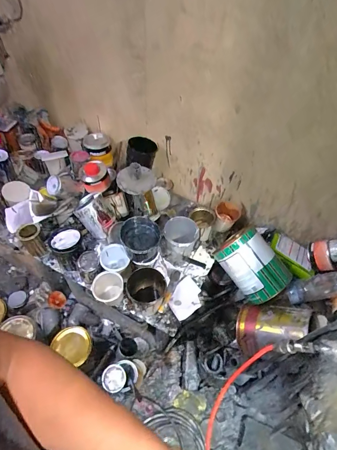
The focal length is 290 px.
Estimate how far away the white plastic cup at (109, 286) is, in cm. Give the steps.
Edges: (108, 271), (108, 305)
Actual span ≈ 10.3 cm
Span in the image = 305 − 271 = 34 px
Distance = focal length × actual span ÷ span in the image = 290 × 10.3 ÷ 34 = 87.9 cm
